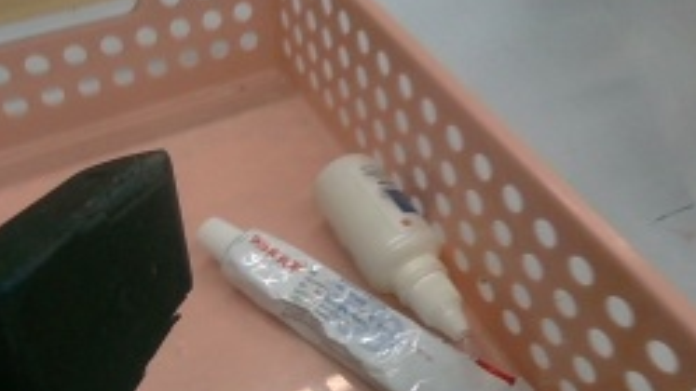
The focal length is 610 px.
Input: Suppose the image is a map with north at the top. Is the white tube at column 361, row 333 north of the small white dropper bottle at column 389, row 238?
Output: no
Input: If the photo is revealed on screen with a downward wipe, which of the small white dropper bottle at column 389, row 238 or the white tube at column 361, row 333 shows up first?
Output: the small white dropper bottle
